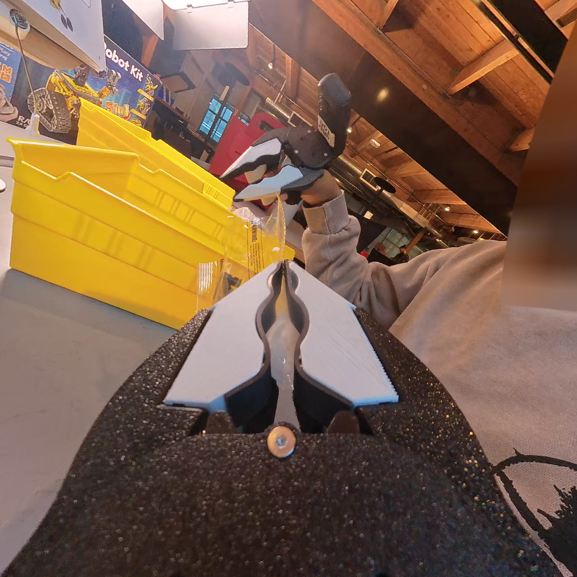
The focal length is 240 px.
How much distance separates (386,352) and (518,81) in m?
4.495

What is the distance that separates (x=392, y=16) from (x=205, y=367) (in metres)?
4.600

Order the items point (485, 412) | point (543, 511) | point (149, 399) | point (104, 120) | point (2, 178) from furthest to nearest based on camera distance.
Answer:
point (104, 120)
point (2, 178)
point (485, 412)
point (543, 511)
point (149, 399)

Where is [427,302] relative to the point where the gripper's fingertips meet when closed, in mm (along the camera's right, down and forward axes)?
(193, 34, 184)

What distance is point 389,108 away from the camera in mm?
3329

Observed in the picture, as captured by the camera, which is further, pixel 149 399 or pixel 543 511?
pixel 543 511

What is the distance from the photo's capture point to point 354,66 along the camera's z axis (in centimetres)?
320.8

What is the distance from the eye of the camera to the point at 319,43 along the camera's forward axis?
3129 mm

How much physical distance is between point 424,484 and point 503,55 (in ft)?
12.632

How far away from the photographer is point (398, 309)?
1.395ft

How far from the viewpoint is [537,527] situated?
0.553 feet

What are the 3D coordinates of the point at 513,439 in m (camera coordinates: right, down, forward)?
(0.187, 0.126, 0.201)

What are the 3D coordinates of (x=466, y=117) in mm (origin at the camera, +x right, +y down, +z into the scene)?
(2447, -2344, 3321)

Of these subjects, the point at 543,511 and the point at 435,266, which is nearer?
the point at 543,511

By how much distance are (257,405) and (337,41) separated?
446.7cm

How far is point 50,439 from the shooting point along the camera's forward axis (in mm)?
130

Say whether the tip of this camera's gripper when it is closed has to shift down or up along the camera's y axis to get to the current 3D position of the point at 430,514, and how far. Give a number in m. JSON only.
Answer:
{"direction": "down", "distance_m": 0.054}

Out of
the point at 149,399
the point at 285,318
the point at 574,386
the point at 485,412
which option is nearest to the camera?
the point at 149,399

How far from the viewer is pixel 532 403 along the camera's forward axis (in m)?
0.203

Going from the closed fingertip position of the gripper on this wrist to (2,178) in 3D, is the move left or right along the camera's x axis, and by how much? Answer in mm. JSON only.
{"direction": "left", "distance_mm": 348}

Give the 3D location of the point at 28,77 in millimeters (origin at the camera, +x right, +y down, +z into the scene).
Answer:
(-431, -349, 401)

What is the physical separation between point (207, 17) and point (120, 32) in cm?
18.3

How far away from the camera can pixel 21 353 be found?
0.508ft

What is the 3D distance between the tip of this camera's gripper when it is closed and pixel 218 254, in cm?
9.9

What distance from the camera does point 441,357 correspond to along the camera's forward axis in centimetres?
28.1

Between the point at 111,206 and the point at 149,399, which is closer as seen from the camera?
the point at 149,399

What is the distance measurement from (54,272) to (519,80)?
4.528 meters
